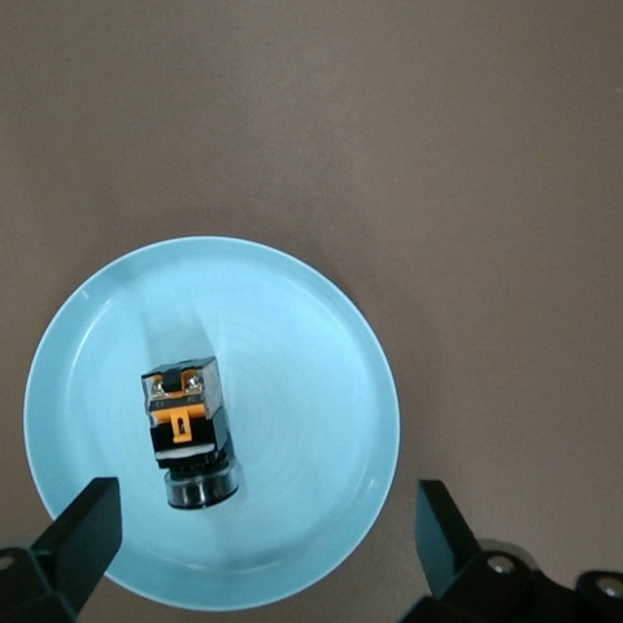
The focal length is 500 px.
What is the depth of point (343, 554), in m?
0.25
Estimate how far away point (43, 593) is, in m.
0.09
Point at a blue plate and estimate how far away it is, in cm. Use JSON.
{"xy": [309, 339], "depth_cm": 25.5}
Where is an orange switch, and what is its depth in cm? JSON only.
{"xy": [186, 432], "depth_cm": 22.7}
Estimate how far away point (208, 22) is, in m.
0.25
